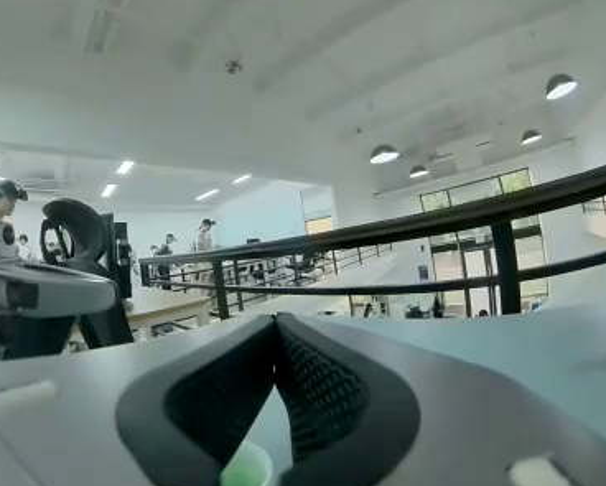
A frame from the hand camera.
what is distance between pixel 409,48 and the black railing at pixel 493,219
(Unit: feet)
13.5 ft

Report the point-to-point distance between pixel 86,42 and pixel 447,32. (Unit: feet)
16.4 ft

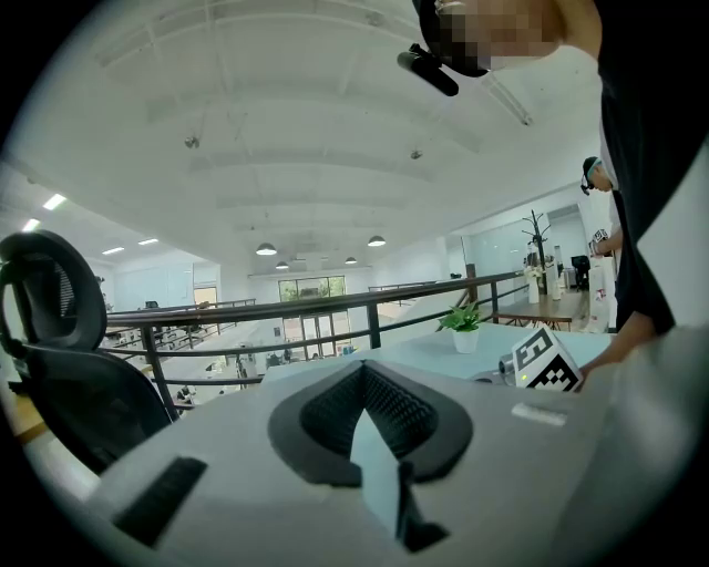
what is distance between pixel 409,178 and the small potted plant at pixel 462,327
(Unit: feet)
14.5 ft

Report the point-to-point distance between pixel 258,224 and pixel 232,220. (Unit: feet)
2.8 ft

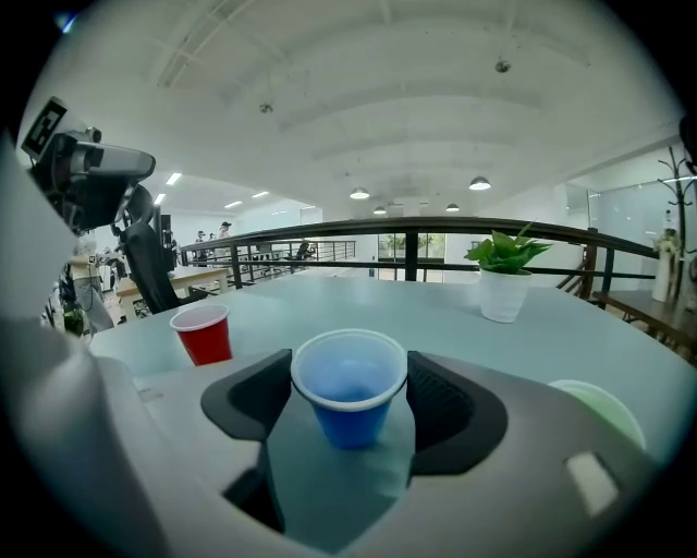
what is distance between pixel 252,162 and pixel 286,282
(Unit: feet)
12.3 ft

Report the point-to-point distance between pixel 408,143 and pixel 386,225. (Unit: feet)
14.9 ft

